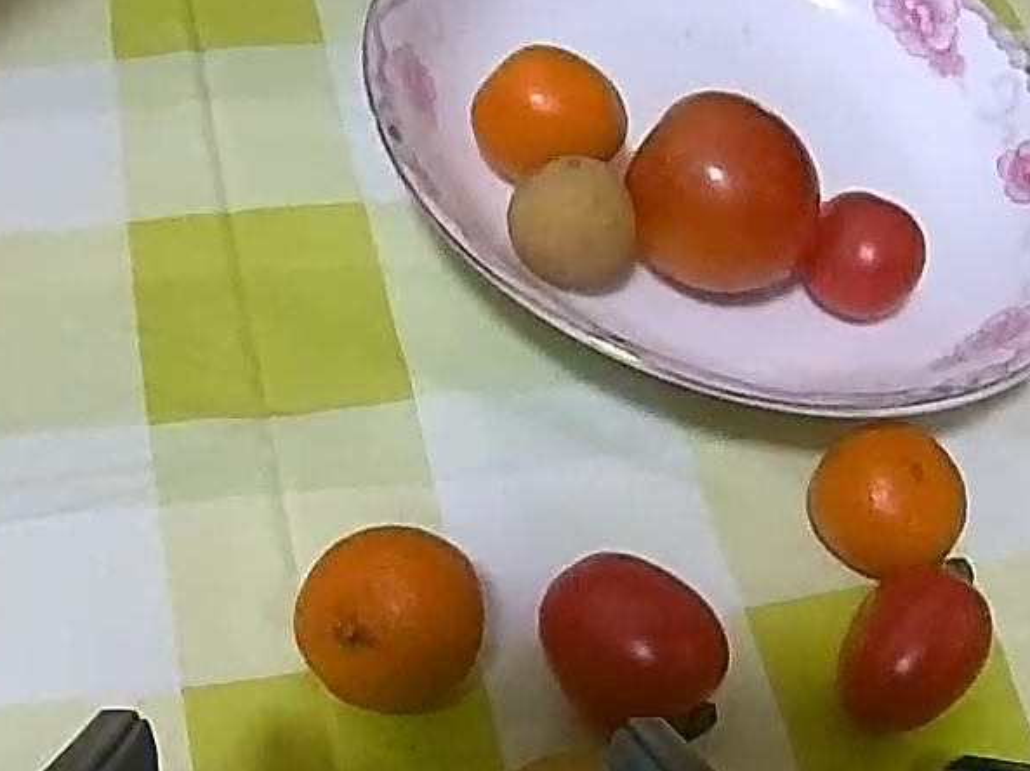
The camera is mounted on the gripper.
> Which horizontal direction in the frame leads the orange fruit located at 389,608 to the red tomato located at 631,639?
Right.
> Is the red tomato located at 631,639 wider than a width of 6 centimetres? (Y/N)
N.
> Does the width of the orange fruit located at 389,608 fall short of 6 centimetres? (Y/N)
Y.
